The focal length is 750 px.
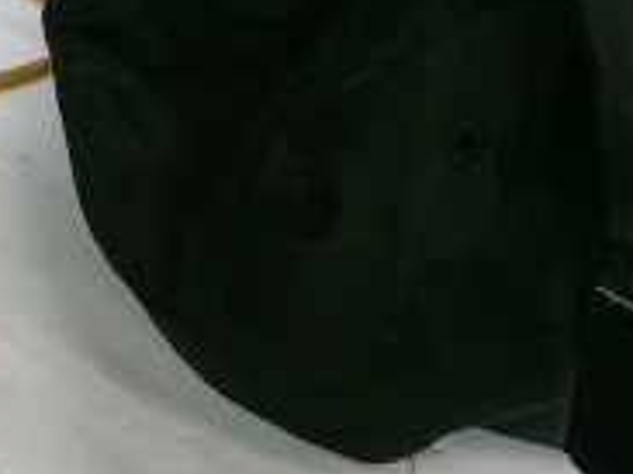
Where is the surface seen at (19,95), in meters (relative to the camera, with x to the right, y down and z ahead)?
(-0.098, -0.047, 0.241)

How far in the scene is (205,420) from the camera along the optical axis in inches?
7.80

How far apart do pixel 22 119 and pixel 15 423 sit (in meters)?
0.102

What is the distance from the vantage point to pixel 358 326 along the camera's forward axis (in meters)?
0.165

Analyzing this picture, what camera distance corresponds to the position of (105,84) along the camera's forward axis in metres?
0.183

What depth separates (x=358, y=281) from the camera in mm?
160

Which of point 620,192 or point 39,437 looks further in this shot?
point 39,437

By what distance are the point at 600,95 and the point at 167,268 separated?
0.095m

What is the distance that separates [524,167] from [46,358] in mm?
129

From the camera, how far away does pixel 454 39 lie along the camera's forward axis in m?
0.145

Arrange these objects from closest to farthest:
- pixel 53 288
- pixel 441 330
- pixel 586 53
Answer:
pixel 586 53
pixel 441 330
pixel 53 288

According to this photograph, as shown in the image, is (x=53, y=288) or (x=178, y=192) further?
(x=53, y=288)

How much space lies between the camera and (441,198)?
15.4 cm

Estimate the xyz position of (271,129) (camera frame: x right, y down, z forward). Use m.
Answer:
(-0.010, -0.022, 0.157)

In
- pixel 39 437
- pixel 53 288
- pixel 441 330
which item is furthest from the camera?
pixel 53 288

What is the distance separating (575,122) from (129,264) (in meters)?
0.102

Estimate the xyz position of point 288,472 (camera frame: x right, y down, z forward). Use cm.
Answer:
(-0.7, 6.2, 19.6)

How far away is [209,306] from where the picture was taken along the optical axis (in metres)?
0.170

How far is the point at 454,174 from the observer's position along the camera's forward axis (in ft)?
0.501

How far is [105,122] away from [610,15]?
11.0 centimetres

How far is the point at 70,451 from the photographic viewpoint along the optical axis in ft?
0.609

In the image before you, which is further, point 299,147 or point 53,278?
point 53,278
